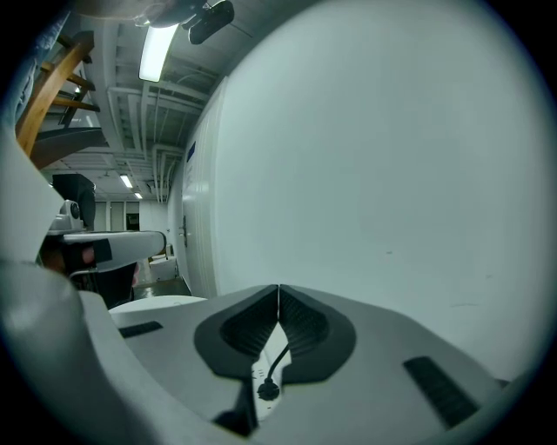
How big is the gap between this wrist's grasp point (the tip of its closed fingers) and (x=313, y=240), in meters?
0.176

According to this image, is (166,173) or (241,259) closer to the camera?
(241,259)

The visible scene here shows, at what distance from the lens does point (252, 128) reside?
1.282 feet

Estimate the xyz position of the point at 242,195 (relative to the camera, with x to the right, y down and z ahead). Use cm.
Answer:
(-12.8, -9.1, 43.4)

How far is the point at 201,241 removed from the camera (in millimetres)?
779

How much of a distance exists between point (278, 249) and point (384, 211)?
0.798 ft

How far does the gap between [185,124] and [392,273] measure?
2135 mm

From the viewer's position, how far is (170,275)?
2220mm

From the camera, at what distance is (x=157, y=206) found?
9.958 ft

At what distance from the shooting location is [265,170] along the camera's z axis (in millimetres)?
355

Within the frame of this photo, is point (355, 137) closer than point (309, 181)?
Yes

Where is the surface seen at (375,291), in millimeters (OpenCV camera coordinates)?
(164, 121, 181)

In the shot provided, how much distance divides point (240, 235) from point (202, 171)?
0.600m

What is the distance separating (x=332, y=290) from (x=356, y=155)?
261 millimetres

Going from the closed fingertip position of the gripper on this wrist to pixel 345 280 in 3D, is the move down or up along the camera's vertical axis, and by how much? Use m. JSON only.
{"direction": "down", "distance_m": 0.057}

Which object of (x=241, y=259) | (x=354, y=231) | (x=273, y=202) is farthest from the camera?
(x=241, y=259)

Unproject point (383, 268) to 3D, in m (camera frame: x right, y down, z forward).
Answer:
(0.169, 0.076, 0.176)

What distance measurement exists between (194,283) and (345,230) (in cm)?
141.8

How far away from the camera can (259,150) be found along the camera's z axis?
368 mm

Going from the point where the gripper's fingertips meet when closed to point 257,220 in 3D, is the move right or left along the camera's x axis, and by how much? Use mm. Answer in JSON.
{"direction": "left", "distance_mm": 60}

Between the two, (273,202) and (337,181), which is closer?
(337,181)

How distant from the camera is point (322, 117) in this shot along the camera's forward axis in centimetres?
23.3

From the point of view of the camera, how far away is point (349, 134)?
0.662 feet

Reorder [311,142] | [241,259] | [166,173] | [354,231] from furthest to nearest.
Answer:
[166,173], [241,259], [311,142], [354,231]

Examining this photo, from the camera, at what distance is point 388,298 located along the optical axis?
165mm

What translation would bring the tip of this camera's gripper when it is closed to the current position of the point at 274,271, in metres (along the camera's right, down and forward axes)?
(-0.007, 0.082, 0.235)

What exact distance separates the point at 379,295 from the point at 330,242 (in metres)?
0.132
